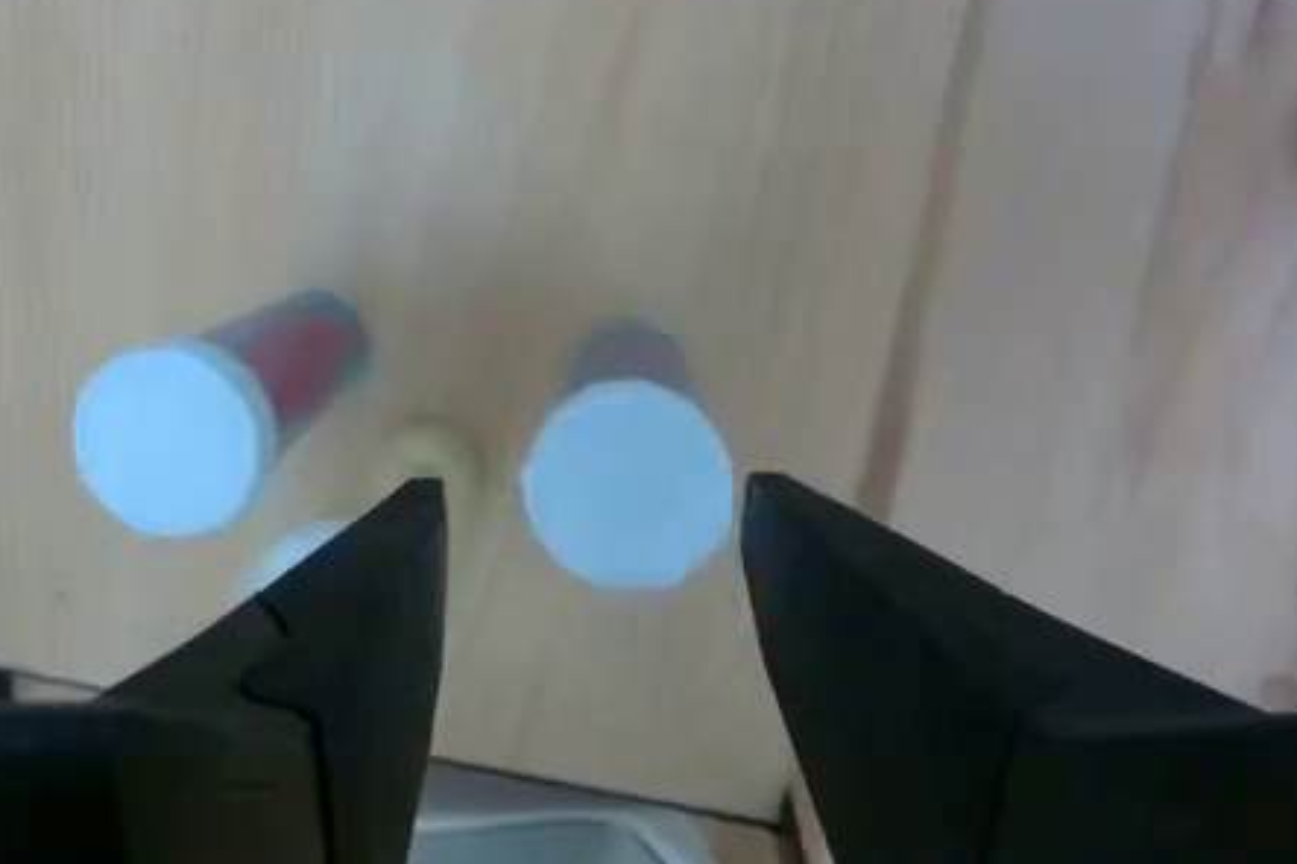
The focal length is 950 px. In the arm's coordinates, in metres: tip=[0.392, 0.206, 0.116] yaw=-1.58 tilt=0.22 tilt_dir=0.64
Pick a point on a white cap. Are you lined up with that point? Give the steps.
White cap: pixel (630, 493)
Where the gripper would land: (599, 491)
Error right in the image ~ 0.004 m
Error up in the image ~ 0.000 m
Image right, in the arm's axes = (cos(yaw), sin(yaw)) = (cos(-1.58), sin(-1.58)) = (-0.009, -1.000)
Image up, in the arm's axes = (-sin(yaw), cos(yaw)) = (1.000, -0.009)
Move = error right * image right + error up * image up = 0.004 * (-0.009, -1.000) + 0.000 * (1.000, -0.009) = (0.000, -0.004) m
New position = tip + move = (0.392, 0.206) + (0.000, -0.004) = (0.392, 0.202) m
Length of the move = sqrt(0.000**2 + (-0.004)**2) = 0.004 m
Lined up (within 0.02 m)? 0.004 < 0.02, so yes
